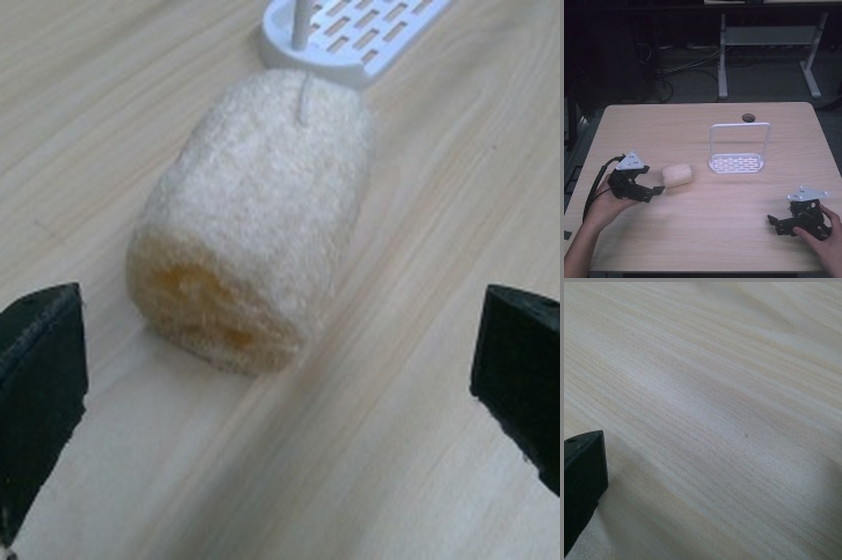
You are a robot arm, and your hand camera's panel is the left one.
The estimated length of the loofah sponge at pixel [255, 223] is 9.9 cm.
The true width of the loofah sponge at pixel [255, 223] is 5.6 cm.
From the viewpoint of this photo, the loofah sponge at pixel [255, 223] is 13.3 cm away.
